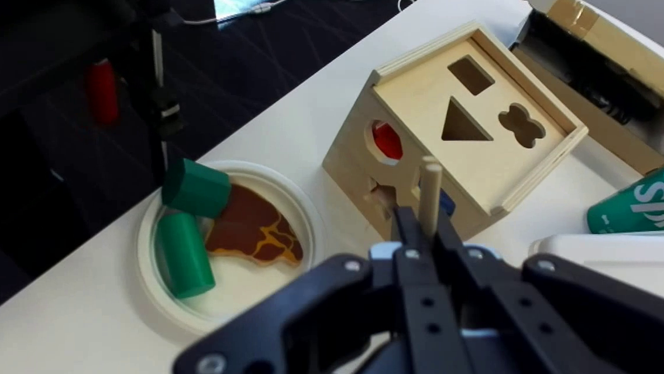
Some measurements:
What is the direct line distance between the white plate @ 254,283 and the surface at 332,159 in inches? Return JSON.
=> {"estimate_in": 5.6}
What is the depth value of the white plate @ 254,283 in inches? Return JSON.
=> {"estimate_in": 14.3}
What depth would a depth sensor at the camera report for the surface at 332,159 in inches? Return JSON.
=> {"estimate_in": 16.7}
Camera distance of the surface at 235,72 in inches? Return JSON.
=> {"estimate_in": 60.8}
I'd like to know which is nearer the camera: the surface at 223,99 or the surface at 130,234. Return JSON.
=> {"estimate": "surface at 130,234"}
the surface at 19,84 or the surface at 283,61 nearer to camera
Return JSON.
=> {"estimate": "surface at 19,84"}
How far does the surface at 321,218 lie from the point of view of this shot in inches? Return JSON.
=> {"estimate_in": 16.4}
